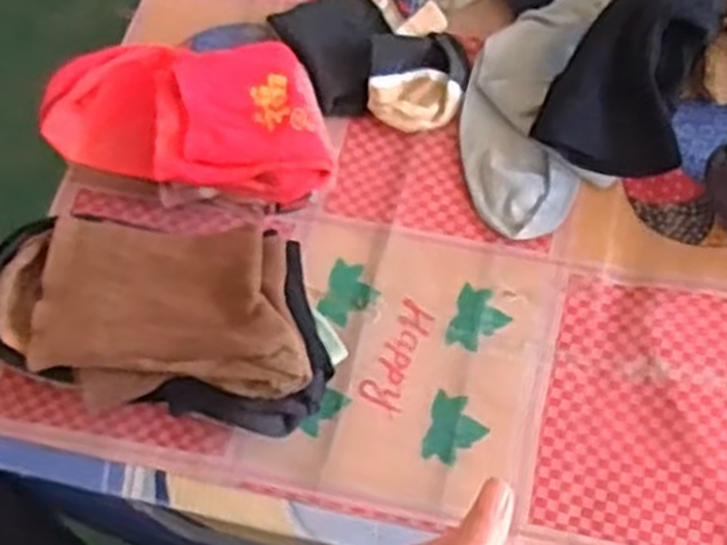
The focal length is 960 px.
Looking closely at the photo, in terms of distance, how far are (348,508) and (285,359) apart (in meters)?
0.10

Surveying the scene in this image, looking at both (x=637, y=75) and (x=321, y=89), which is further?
(x=321, y=89)

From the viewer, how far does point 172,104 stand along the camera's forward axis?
0.60 meters

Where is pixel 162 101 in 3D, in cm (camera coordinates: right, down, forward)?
(-12.4, -10.6, 60.4)

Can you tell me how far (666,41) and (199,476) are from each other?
383 millimetres

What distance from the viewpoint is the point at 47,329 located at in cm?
53.3

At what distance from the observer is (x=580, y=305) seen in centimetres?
57.5

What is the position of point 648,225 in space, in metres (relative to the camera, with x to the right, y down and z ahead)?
(0.179, -0.029, 0.596)

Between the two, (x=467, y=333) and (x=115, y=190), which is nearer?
(x=467, y=333)

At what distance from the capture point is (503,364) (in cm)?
56.8

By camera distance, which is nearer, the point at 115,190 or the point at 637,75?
the point at 637,75

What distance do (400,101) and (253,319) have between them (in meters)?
0.20

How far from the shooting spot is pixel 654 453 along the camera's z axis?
1.774 feet

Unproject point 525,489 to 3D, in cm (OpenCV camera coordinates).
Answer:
(9.1, 12.2, 54.0)

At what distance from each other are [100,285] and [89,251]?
21 mm

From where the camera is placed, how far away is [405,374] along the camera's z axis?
57.2cm

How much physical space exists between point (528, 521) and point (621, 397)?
0.09 meters

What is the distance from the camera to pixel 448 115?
0.63m

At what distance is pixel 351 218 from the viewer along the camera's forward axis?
0.61 m

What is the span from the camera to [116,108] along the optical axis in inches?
24.44

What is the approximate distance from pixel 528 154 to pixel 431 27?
0.11m
